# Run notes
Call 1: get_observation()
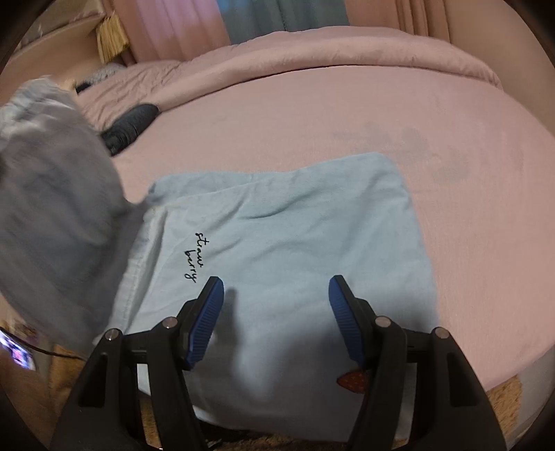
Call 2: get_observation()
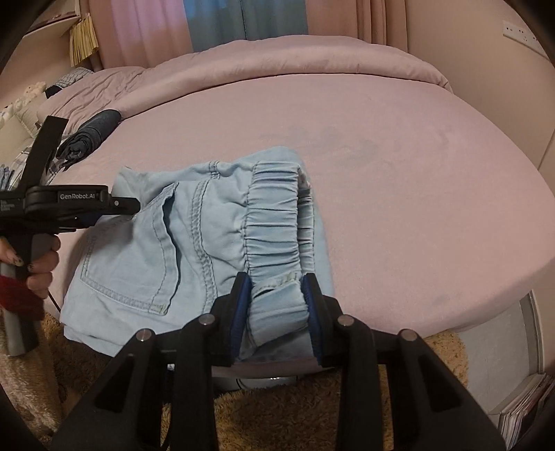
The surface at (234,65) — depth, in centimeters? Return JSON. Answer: {"answer_cm": 50}
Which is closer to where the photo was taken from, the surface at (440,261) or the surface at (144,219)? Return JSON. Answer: {"answer": "surface at (440,261)"}
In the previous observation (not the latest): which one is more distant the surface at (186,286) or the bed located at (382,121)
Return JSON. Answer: {"answer": "bed located at (382,121)"}
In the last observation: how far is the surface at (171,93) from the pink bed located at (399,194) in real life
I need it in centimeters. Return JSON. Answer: {"answer_cm": 69}
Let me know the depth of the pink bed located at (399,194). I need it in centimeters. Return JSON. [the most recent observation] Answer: {"answer_cm": 18}
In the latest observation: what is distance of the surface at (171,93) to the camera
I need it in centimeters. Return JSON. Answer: {"answer_cm": 52}
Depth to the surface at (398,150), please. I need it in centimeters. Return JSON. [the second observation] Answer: {"answer_cm": 22}
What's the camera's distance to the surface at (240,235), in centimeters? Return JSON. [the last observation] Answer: {"answer_cm": 13}
